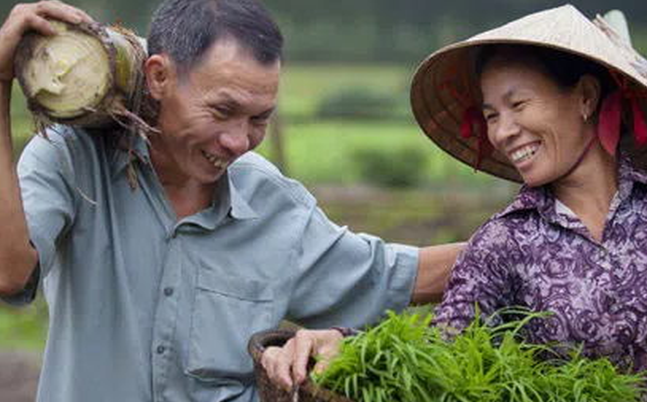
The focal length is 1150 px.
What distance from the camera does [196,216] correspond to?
2.64 m

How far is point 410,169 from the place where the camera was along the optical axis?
14625 millimetres

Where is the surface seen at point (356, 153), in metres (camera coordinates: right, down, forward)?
(0.45, -0.64, 15.39)

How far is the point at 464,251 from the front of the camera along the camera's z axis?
8.41 ft

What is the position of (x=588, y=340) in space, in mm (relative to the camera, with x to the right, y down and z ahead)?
(561, 296, 2418)

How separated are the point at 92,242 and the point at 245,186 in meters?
0.40

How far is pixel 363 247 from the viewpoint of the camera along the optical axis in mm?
2884

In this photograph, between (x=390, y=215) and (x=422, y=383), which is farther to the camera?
(x=390, y=215)

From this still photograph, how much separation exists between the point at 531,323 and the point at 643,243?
0.97ft

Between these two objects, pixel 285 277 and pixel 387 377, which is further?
pixel 285 277

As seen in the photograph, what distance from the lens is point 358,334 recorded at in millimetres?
2329

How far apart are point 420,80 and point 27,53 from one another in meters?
0.95

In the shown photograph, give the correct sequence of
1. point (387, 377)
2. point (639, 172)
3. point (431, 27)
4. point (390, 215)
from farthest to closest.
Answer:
point (431, 27), point (390, 215), point (639, 172), point (387, 377)

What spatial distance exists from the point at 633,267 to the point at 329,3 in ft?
140

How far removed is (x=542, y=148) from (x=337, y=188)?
11507 millimetres

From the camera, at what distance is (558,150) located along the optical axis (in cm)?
253

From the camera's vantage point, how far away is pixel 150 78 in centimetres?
258

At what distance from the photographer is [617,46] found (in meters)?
2.82

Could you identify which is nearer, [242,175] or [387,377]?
[387,377]

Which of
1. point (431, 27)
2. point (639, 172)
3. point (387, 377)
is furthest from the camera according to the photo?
point (431, 27)

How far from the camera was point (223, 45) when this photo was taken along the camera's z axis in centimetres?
254

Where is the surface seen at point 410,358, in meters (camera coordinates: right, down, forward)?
(0.17, 0.30, 2.21)

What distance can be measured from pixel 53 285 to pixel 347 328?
2.24ft
